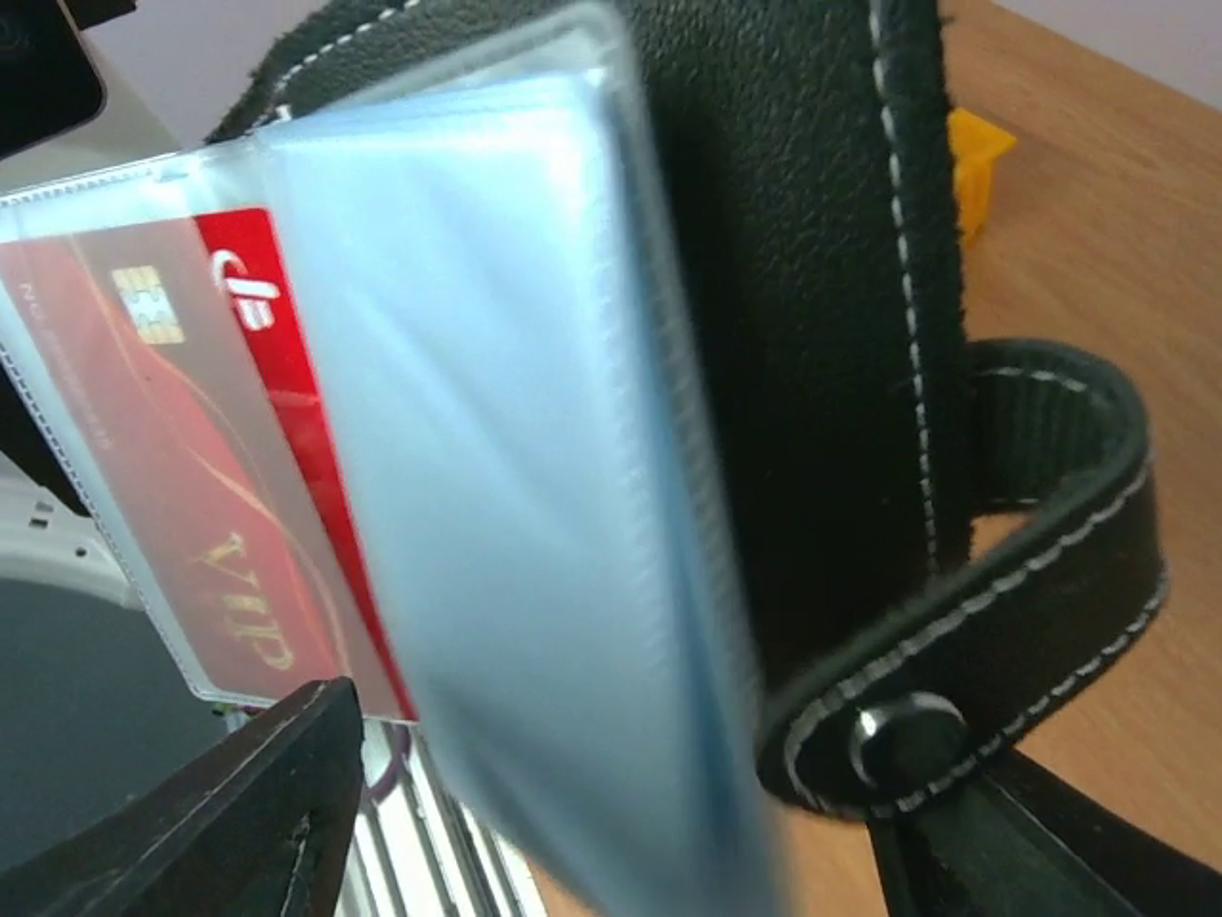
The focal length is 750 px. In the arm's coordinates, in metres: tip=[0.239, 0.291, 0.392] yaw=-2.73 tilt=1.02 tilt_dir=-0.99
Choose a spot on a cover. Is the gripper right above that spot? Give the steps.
Cover: at (802, 287)
Where the gripper would land: (610, 719)
Error right in the image ≈ 0.031 m
Error up in the image ≈ 0.023 m
Image right, in the arm's axes = (cos(yaw), sin(yaw)) = (cos(-2.73), sin(-2.73)) = (-0.916, -0.400)
Image up, in the arm's axes = (-sin(yaw), cos(yaw)) = (0.400, -0.916)
Move = error right * image right + error up * image up = 0.031 * (-0.916, -0.400) + 0.023 * (0.400, -0.916) = (-0.019, -0.033) m
New position = tip + move = (0.239, 0.291) + (-0.019, -0.033) = (0.220, 0.258) m
Length of the move = sqrt((-0.019)^2 + (-0.033)^2) = 0.038 m
Lined up (within 0.02 m)? 0.038 >= 0.02, so no
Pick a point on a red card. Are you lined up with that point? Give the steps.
Red card: at (212, 478)
Where the gripper would land: (610, 719)
Error right in the image ≈ -0.057 m
Error up in the image ≈ 0.034 m
Image right, in the arm's axes = (cos(yaw), sin(yaw)) = (cos(-2.73), sin(-2.73)) = (-0.916, -0.400)
Image up, in the arm's axes = (-sin(yaw), cos(yaw)) = (0.400, -0.916)
Move = error right * image right + error up * image up = -0.057 * (-0.916, -0.400) + 0.034 * (0.400, -0.916) = (0.066, -0.008) m
New position = tip + move = (0.239, 0.291) + (0.066, -0.008) = (0.305, 0.283) m
Length of the move = sqrt(0.066^2 + (-0.008)^2) = 0.066 m
Lined up (within 0.02 m)? 0.066 >= 0.02, so no
